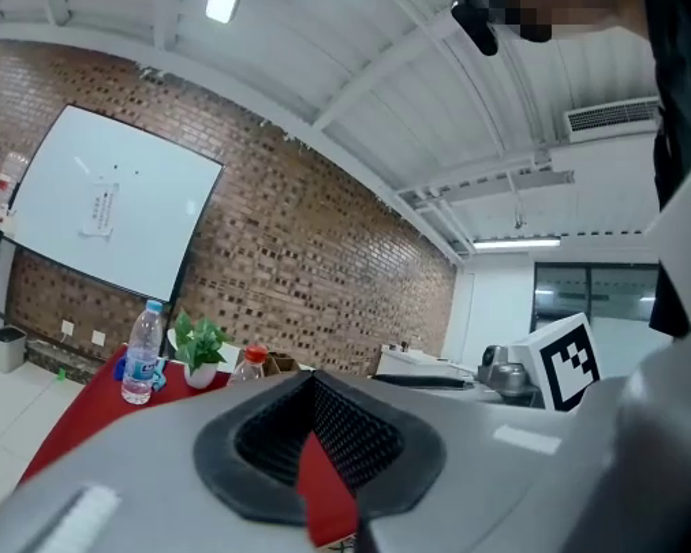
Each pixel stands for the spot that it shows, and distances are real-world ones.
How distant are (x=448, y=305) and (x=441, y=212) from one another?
181.8cm

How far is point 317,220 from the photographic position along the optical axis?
6.209ft

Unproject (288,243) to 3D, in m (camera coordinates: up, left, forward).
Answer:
(0.284, 0.483, 1.707)

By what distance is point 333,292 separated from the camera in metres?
2.026

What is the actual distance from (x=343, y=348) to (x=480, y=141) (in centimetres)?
261.2

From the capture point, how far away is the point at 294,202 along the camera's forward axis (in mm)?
1734

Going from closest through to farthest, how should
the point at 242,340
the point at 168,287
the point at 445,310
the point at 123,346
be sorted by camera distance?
the point at 123,346
the point at 168,287
the point at 242,340
the point at 445,310

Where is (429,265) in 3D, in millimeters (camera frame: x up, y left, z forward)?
(169, -1332, 3228)

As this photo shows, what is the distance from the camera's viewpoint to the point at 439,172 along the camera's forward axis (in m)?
2.240

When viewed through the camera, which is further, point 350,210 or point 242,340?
point 350,210

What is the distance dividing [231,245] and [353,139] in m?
1.859

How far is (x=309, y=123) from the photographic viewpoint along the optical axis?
1.928 meters

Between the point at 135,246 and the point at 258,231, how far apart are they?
90.3 cm

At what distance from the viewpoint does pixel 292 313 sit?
173.9cm

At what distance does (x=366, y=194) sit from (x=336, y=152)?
0.587m

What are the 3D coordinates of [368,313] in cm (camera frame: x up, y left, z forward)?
(-41.7, -25.9, 233.8)

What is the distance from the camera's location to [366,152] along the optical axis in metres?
2.335

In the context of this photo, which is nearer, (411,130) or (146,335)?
(146,335)

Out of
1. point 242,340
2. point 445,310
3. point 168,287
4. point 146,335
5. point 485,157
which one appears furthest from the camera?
point 445,310

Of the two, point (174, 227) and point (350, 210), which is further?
point (350, 210)

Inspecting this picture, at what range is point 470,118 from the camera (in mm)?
1562

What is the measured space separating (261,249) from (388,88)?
184.0 centimetres

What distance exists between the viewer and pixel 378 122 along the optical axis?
1.873 m
